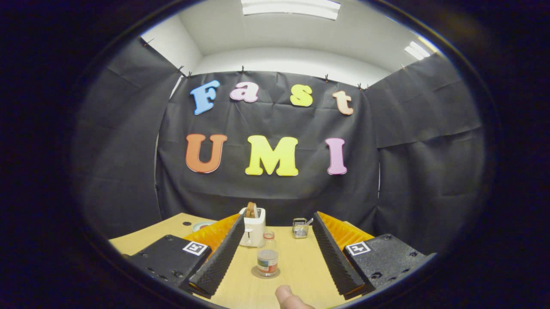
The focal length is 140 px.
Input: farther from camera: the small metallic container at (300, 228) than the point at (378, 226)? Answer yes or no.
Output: no
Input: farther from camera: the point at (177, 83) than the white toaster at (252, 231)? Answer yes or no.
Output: yes
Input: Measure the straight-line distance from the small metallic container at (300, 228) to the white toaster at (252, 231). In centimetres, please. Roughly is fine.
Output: about 24 centimetres
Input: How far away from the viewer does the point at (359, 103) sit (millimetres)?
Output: about 1031 millimetres
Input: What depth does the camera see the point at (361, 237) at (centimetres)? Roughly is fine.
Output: about 8 centimetres
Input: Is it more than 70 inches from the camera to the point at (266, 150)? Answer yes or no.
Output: no
